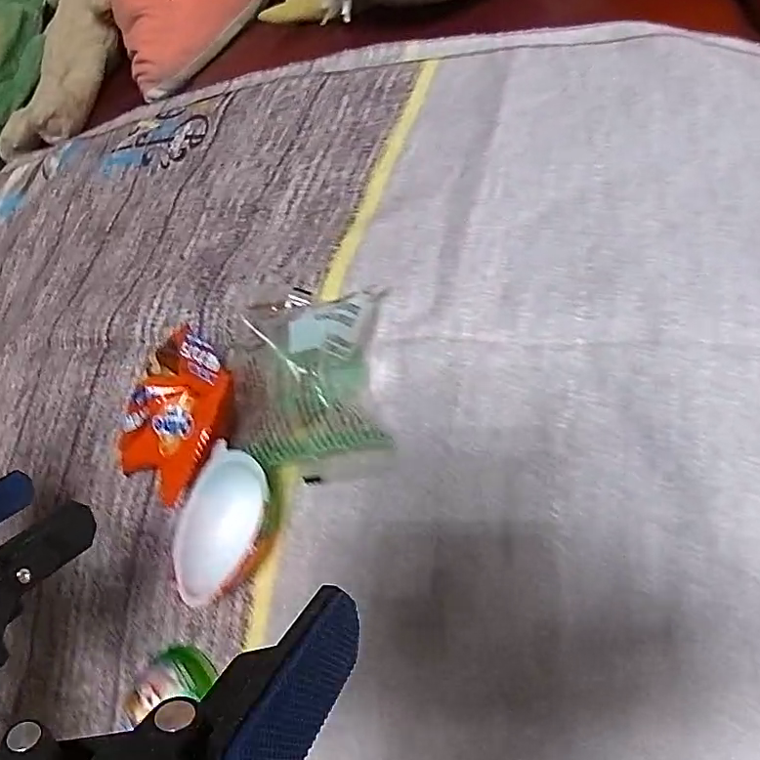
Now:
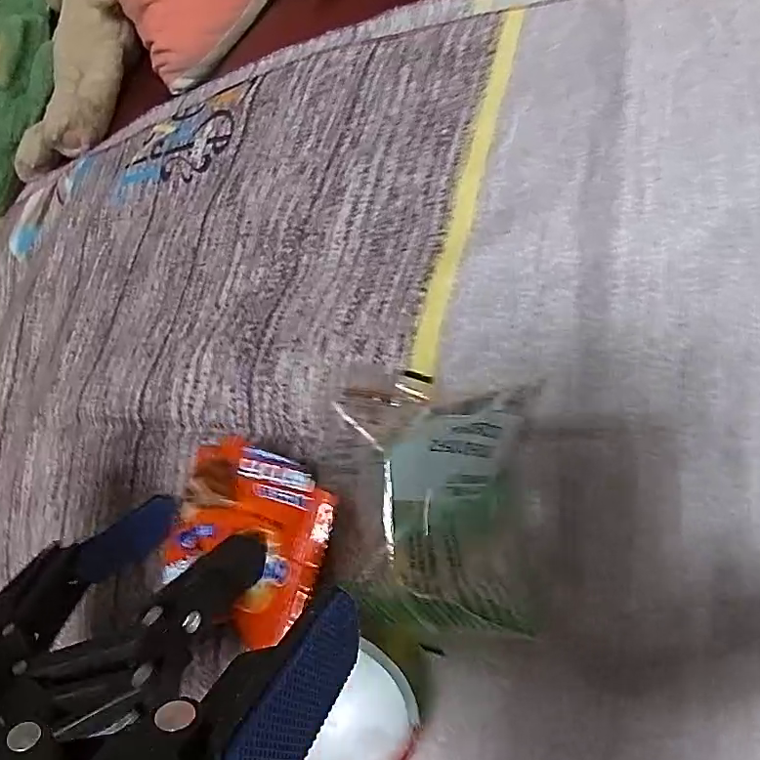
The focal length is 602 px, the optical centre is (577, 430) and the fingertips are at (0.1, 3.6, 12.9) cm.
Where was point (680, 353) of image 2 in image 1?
[503, 285]
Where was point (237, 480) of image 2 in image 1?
[179, 358]
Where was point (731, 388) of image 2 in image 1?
[535, 305]
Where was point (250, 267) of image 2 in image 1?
[211, 231]
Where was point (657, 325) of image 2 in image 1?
[491, 268]
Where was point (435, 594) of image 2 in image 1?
[313, 434]
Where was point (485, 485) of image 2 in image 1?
[349, 349]
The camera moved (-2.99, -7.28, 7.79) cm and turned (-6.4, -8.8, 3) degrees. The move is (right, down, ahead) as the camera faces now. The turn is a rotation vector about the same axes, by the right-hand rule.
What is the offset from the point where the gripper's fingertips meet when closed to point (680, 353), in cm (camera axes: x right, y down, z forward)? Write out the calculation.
Match in image 1: (503, 285)
Lens distortion: small
Corrected for the turn = (503, 285) rotated by (6.4, 8.8, -3) degrees = (586, 215)
Disparity in y = 215 - 353 = -138 px
Pixels from centre = 215 - 430 = -215 px
Depth = (focal length * move down - pixels from centre * move ahead) / disparity = (602 * (-7.28) - (-215) * 7.79) / (-138) = (-4382.56 - (-1674.85)) / (-138) = -2707.71 / (-138) = 19.6 cm
Right of the camera = (x - centre x) * depth / focal length = (680 - 577) * 19.6 / 602 = 3.4 cm
Down from the camera = (y - centre y) * depth / focal length = (353 - 430) * 19.6 / 602 = -2.5 cm
Offset = (right, down, depth) - fingertips = (3.4, -2.5, 19.6) - (0.1, 3.6, 12.9) = (3.3, -6.1, 6.7) cm
Would closing now pinch that exact spot? no
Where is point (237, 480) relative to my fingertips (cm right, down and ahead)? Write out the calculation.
Match in image 1: (179, 358)
Lens distortion: too large to triangulate
Depth ~ 18.5 cm
Right of the camera ~ -11.8 cm
Down from the camera ~ 1.7 cm
Offset = (right, down, depth) - fingertips = (-11.8, 1.7, 18.5) - (0.1, 3.6, 12.9) = (-11.9, -1.9, 5.6) cm
Would closing now pinch that exact spot? no
